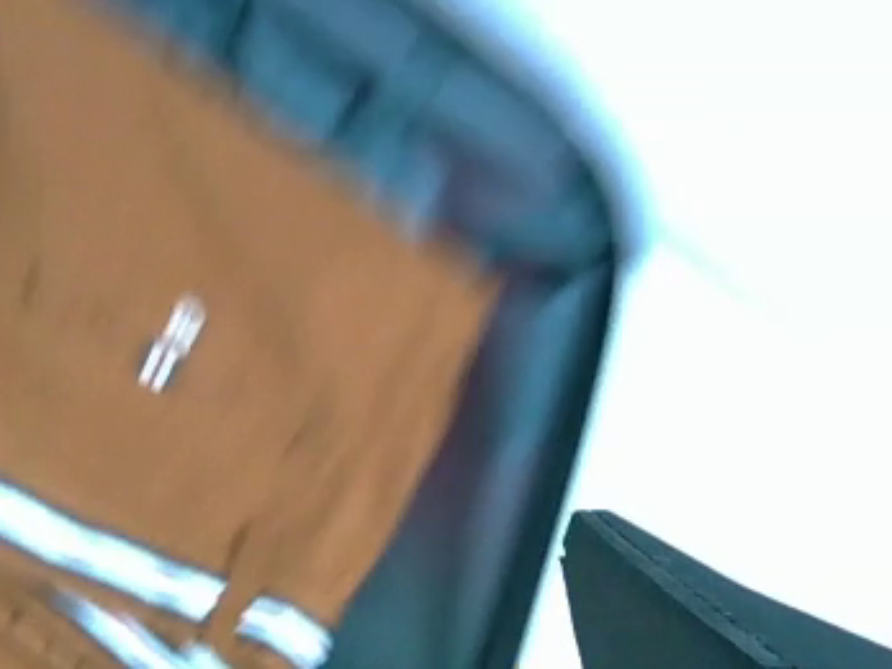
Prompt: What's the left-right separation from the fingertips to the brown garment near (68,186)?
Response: Just about 8.7 cm left.

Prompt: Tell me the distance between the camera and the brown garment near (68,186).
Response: 40.4 cm or so.

